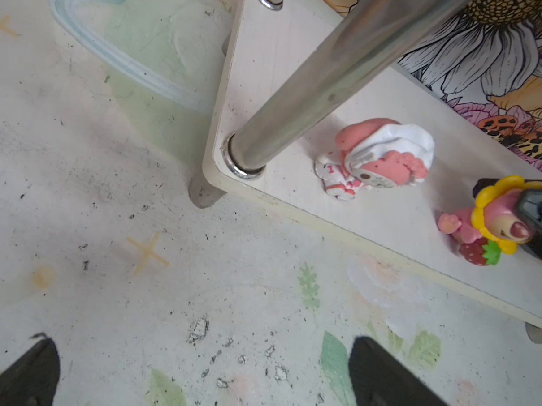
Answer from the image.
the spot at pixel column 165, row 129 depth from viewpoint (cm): 23.2
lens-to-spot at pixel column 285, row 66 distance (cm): 24.0
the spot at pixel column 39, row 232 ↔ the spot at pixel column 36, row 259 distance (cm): 1.5
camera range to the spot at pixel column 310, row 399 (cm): 23.9
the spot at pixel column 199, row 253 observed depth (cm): 21.8
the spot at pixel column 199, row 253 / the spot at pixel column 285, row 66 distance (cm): 15.2
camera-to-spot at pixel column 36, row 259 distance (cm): 15.3
